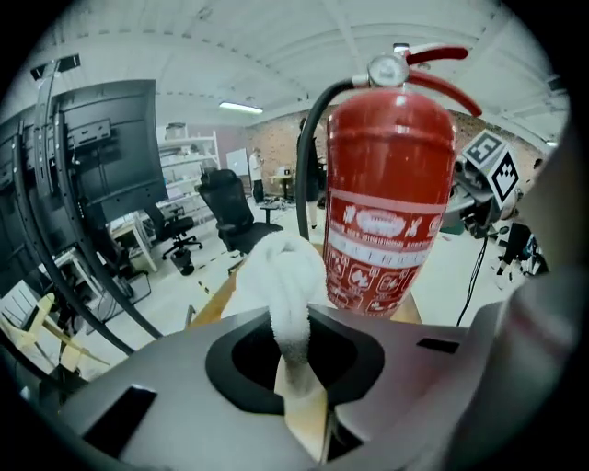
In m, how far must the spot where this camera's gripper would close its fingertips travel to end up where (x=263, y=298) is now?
0.037

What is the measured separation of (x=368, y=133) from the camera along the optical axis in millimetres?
79

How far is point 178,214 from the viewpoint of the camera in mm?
1843

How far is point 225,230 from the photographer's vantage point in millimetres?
1034

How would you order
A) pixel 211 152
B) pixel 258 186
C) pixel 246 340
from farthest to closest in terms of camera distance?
pixel 258 186, pixel 211 152, pixel 246 340

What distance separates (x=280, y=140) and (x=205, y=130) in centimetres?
200.2

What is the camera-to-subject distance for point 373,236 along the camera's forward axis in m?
0.104

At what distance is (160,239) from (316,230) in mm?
2282

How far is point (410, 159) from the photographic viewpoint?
0.071 metres

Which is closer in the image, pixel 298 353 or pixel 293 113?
pixel 298 353

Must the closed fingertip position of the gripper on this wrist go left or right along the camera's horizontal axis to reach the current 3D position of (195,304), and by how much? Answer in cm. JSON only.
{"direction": "left", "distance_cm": 90.4}

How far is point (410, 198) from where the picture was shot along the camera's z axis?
7.9 cm

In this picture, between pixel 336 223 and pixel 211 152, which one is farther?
pixel 211 152

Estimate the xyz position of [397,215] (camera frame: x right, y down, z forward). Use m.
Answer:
(0.080, -0.012, 0.088)

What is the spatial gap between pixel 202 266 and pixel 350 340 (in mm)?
1950

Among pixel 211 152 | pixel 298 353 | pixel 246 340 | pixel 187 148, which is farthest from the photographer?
pixel 211 152

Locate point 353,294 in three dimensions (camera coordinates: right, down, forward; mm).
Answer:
(69, 68, 134)

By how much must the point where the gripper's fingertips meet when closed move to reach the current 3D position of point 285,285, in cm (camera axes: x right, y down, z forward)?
(-1.1, -1.8, -2.3)

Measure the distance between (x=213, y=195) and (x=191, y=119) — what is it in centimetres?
286.0

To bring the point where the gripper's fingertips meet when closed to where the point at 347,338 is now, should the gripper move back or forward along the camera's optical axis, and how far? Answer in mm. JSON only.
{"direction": "back", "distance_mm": 55}

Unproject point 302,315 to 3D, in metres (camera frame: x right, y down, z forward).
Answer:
(0.008, 0.053, 0.079)

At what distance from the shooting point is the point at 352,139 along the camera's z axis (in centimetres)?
8.9

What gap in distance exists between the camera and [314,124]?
13.2 cm

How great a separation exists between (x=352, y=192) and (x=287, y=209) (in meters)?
3.143

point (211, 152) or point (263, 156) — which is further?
point (263, 156)

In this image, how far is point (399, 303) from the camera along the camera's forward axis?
0.129 metres

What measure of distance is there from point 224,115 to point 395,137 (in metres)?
4.544
